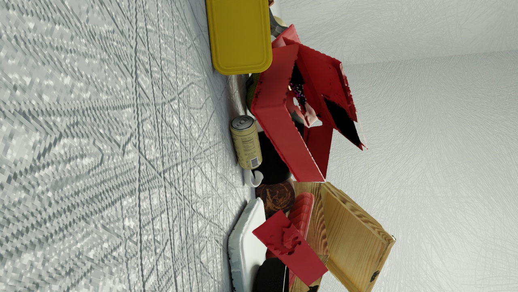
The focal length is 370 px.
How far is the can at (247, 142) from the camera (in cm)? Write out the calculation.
Opposite edges: (240, 115), (251, 169)
Real size ≈ 8.3 cm
Size in pixels = √((251 - 240)² + (169 - 115)²) = 55 px
Distance from the camera = focal length · real size / size in pixels = 370 · 8.3 / 55 = 55.8 cm
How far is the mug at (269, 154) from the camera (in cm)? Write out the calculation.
Opposite edges: (256, 121), (255, 187)
Real size ≈ 11.6 cm
Size in pixels = √((256 - 255)² + (187 - 121)²) = 66 px
Distance from the camera = focal length · real size / size in pixels = 370 · 11.6 / 66 = 65.0 cm
